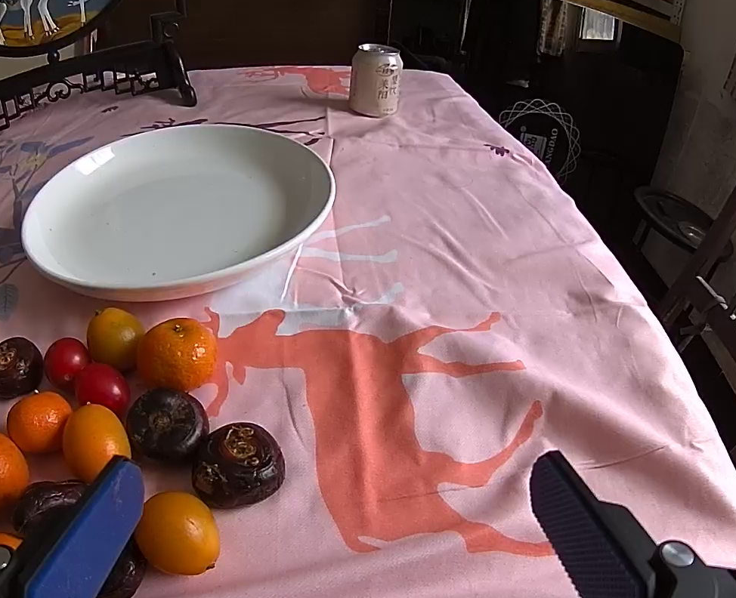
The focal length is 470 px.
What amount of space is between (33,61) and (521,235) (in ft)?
4.738

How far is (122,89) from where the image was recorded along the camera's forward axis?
1.873ft

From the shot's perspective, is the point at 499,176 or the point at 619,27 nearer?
the point at 499,176

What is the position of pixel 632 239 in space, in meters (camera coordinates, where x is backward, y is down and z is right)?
(-1.450, -0.219, 0.935)

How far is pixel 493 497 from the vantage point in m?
0.210

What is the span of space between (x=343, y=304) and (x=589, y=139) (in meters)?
1.308

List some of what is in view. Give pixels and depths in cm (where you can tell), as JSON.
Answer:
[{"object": "drink can", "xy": [377, 80], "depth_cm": 53.9}, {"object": "empty white plate", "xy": [67, 271]}]

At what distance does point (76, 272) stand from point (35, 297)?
39 millimetres

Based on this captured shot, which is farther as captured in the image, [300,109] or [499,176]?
[300,109]

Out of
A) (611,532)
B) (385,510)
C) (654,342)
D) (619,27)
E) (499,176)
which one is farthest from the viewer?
(619,27)

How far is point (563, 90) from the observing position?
1197 millimetres

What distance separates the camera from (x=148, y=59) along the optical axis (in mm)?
561

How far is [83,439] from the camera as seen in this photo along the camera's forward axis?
179 millimetres

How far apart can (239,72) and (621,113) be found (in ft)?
3.823

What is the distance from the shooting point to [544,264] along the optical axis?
1.157 ft

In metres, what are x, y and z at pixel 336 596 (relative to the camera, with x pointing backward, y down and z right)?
(-0.164, 0.123, -0.011)

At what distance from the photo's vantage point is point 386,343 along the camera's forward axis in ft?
0.911

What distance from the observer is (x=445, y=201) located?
16.28 inches
